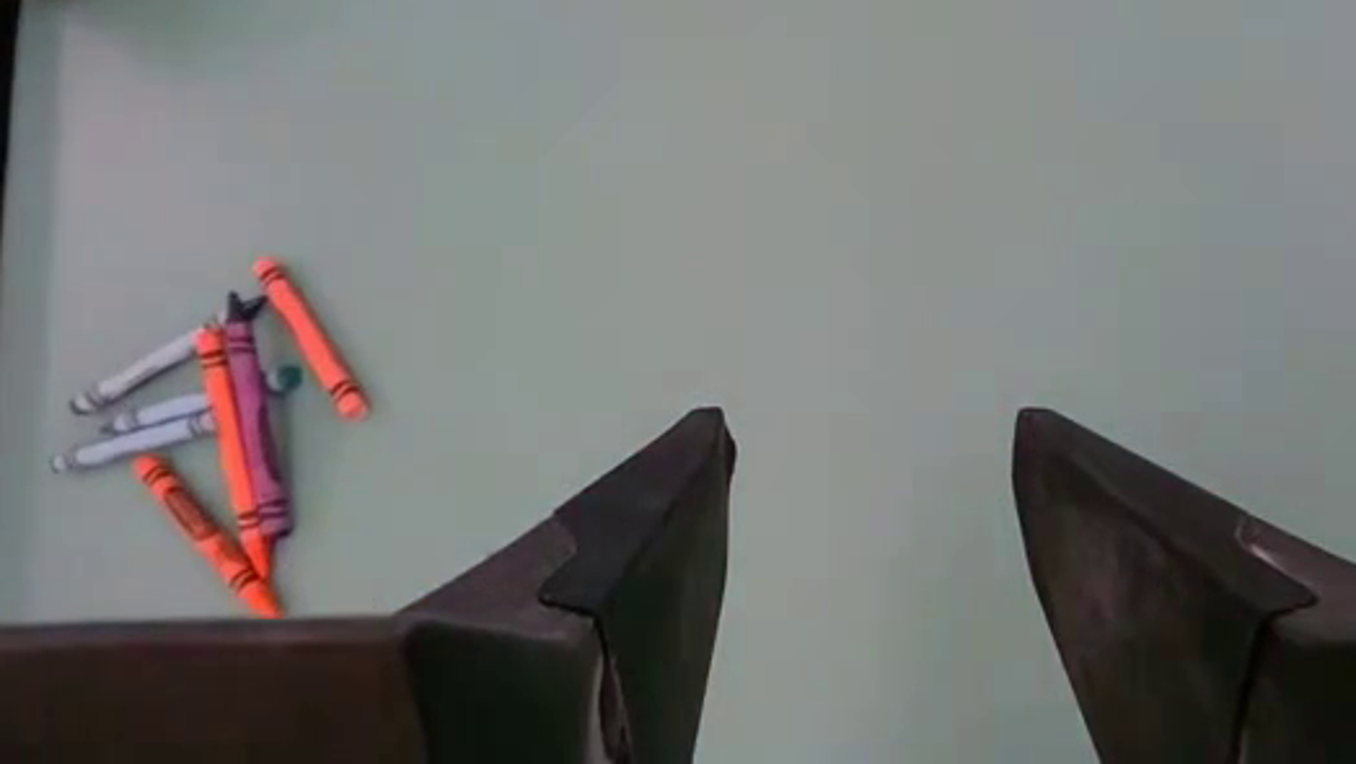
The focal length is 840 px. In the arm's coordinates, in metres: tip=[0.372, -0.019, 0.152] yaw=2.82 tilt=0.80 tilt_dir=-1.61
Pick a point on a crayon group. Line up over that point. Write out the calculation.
Crayon group: at (221, 413)
Where the gripper would land: (972, 564)
Error right in the picture ≈ -0.254 m
Error up in the picture ≈ 0.056 m
Picture right, in the arm's axes = (cos(yaw), sin(yaw)) = (cos(2.82), sin(2.82)) = (-0.949, 0.316)
Picture up, in the arm's axes = (-sin(yaw), cos(yaw)) = (-0.316, -0.949)
Move = error right × picture right + error up × picture up = -0.254 × (-0.949, 0.316) + 0.056 × (-0.316, -0.949) = (0.223, -0.133) m
Target = tip + move = (0.372, -0.019) + (0.223, -0.133) = (0.595, -0.152) m
Distance to move = √(0.223² + (-0.133)²) = 0.260 m
Already lined up (within 0.02 m)? 0.260 ≥ 0.02, so no
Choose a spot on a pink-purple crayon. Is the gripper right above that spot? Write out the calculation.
Pink-purple crayon: at (273, 503)
Where the gripper would land: (972, 564)
Error right in the picture ≈ -0.233 m
Error up in the picture ≈ 0.026 m
Picture right, in the arm's axes = (cos(yaw), sin(yaw)) = (cos(2.82), sin(2.82)) = (-0.949, 0.316)
Picture up, in the arm's axes = (-sin(yaw), cos(yaw)) = (-0.316, -0.949)
Move = error right × picture right + error up × picture up = -0.233 × (-0.949, 0.316) + 0.026 × (-0.316, -0.949) = (0.213, -0.098) m
Target = tip + move = (0.372, -0.019) + (0.213, -0.098) = (0.585, -0.117) m
Distance to move = √(0.213² + (-0.098)²) = 0.234 m
Lined up (within 0.02 m)? 0.234 ≥ 0.02, so no
